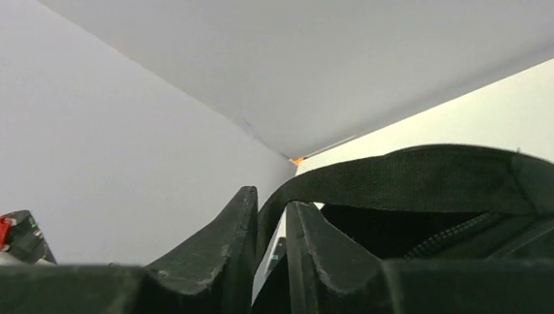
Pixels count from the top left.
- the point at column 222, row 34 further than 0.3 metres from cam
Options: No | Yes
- Yes
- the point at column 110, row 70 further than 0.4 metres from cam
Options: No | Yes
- Yes
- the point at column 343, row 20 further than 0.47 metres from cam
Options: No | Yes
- Yes
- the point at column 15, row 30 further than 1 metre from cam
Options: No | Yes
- No
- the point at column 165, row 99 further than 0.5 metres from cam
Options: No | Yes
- Yes
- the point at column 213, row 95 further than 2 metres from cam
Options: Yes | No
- No
